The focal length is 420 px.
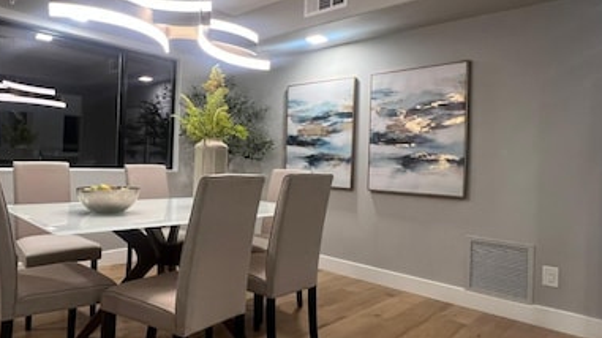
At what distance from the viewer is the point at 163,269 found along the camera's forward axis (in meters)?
2.50

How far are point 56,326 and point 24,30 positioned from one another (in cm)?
245

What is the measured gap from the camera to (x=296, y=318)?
9.89ft

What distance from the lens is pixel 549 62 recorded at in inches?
127

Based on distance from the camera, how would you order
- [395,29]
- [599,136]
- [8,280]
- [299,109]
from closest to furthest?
[8,280], [599,136], [395,29], [299,109]

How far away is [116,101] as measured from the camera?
13.2 ft

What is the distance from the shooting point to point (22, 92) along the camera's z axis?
3.29 metres

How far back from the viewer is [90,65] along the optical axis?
3812 mm

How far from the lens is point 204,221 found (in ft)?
5.29

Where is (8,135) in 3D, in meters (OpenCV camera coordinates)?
(-2.46, -0.28, 3.20)

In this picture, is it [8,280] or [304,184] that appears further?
[304,184]

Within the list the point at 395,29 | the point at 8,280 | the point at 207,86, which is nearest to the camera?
the point at 8,280

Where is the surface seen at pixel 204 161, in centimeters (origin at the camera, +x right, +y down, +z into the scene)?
(-62, -5, 259)

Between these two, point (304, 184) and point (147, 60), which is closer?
point (304, 184)

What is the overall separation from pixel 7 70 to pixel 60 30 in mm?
582

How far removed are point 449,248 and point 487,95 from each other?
1.22 metres

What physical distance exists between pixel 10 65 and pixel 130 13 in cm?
192

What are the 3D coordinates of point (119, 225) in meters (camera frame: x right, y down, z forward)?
(-0.77, 0.24, 1.69)

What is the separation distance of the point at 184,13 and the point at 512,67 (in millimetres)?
2414

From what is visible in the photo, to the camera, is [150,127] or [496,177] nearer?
[496,177]

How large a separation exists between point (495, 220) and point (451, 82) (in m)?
1.09

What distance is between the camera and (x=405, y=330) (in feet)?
9.63

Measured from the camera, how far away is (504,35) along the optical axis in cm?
339
